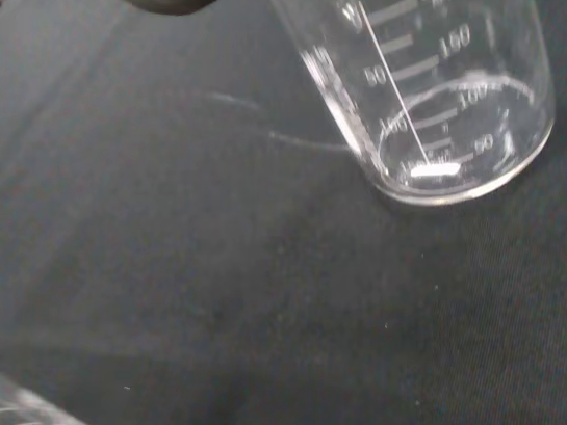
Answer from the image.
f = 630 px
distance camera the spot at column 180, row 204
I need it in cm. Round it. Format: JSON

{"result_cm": 28}

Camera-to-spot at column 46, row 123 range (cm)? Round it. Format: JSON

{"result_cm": 40}

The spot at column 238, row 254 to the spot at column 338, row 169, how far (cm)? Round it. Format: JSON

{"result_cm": 5}

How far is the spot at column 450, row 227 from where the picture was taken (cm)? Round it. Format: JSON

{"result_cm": 20}

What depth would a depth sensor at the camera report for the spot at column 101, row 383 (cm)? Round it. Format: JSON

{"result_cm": 23}

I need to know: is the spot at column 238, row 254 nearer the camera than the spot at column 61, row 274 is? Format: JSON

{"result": true}

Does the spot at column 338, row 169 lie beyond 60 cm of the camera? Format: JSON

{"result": false}

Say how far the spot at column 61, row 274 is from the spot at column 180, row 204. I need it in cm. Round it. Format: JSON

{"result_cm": 6}

